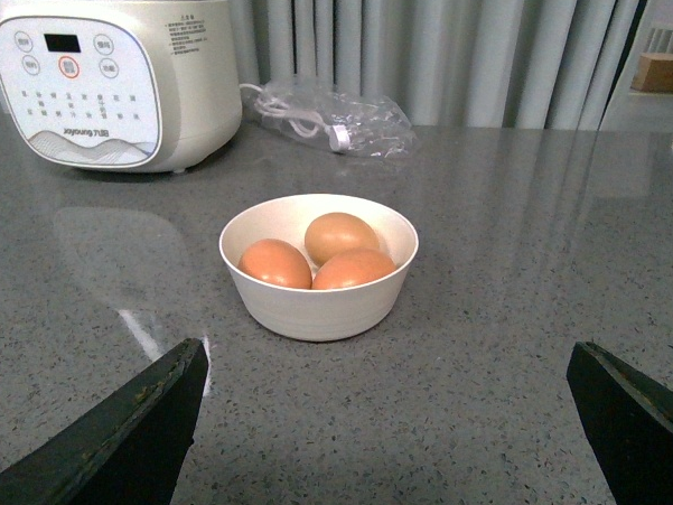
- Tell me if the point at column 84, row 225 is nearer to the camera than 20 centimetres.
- No.
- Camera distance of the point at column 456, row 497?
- 17.8 centimetres.
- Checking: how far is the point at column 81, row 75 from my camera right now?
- 39.4 centimetres.
